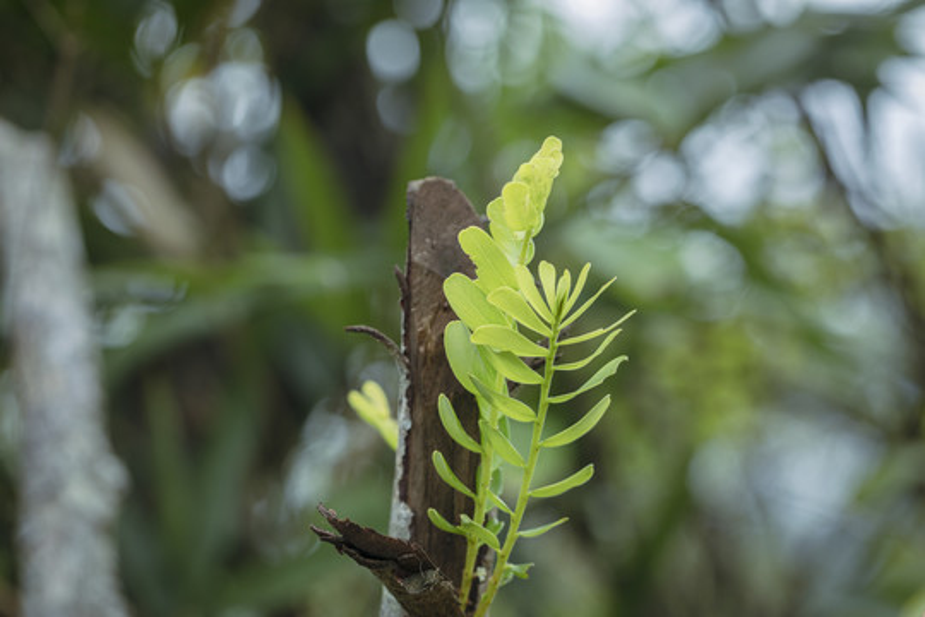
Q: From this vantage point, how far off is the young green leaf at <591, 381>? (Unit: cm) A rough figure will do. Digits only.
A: 41
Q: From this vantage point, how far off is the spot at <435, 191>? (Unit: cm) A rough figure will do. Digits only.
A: 44
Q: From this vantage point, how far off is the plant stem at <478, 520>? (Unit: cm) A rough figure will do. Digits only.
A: 41
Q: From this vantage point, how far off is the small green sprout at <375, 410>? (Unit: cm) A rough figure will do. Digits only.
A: 48
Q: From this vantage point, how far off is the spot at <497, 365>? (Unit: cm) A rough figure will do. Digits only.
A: 40
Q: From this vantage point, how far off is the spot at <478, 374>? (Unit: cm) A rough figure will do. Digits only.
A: 40
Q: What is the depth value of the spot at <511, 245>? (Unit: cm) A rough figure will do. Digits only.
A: 42
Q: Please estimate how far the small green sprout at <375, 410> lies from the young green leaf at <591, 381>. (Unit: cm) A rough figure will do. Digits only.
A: 10
